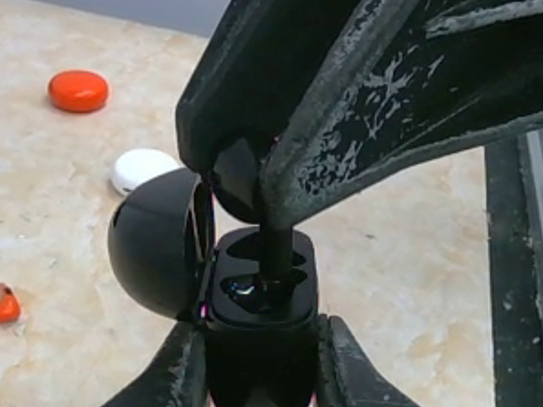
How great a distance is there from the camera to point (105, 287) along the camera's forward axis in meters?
0.42

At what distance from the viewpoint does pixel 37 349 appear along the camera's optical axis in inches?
14.86

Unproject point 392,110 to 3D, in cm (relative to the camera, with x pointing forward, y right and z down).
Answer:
(11.6, 1.9, -1.5)

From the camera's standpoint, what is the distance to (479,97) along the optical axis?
0.13 meters

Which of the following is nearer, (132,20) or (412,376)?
(412,376)

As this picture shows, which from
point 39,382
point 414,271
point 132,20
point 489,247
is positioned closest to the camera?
point 39,382

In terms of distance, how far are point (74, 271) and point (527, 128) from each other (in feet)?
1.14

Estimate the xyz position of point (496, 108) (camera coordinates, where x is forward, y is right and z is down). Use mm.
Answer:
(132, 41, -17)

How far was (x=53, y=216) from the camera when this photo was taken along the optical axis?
0.47 m

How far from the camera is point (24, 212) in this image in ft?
1.55

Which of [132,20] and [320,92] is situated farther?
[132,20]

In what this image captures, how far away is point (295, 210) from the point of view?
111 millimetres

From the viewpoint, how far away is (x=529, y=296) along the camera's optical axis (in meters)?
0.49

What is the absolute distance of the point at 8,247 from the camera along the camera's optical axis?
44.2 centimetres

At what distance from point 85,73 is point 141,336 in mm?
290

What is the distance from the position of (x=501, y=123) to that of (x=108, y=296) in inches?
12.89

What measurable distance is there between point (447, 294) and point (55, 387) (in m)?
0.25

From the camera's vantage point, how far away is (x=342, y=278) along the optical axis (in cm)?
46.6

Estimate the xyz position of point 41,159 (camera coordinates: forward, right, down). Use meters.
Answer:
(0.528, -0.170, -0.032)

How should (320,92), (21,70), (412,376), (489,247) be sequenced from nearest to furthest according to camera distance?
(320,92) → (412,376) → (489,247) → (21,70)

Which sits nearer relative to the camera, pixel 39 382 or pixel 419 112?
pixel 419 112

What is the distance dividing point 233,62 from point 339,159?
2.3 cm

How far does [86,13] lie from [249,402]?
0.71m
